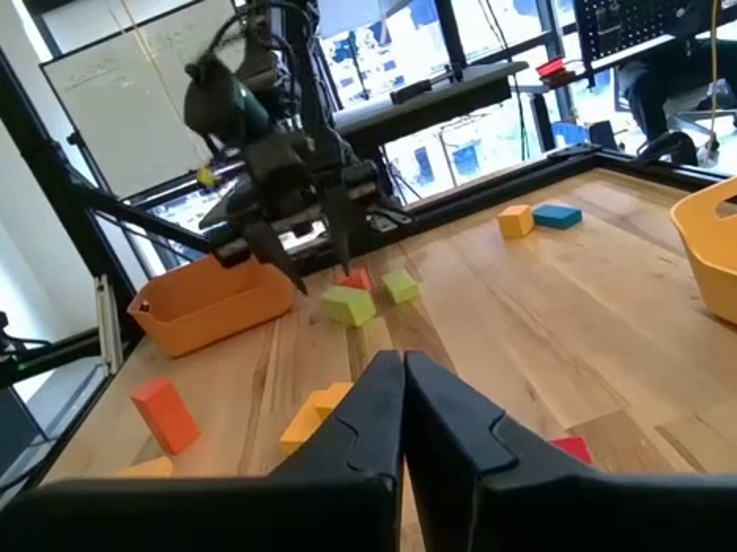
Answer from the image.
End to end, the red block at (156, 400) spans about 6.3 centimetres.
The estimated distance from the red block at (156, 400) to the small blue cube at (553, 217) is 46.8 centimetres.
